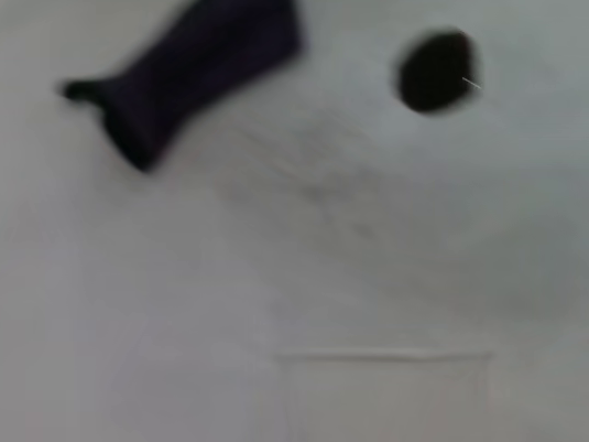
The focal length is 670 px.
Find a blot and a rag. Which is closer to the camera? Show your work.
Blot: at (436, 72), depth ~ 27.6 cm
Rag: at (193, 61), depth ~ 33.2 cm
Comparison: 27.6 < 33.2
Closer: blot
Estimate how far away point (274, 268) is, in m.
0.280
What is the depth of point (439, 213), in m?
0.251
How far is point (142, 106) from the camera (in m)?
0.337
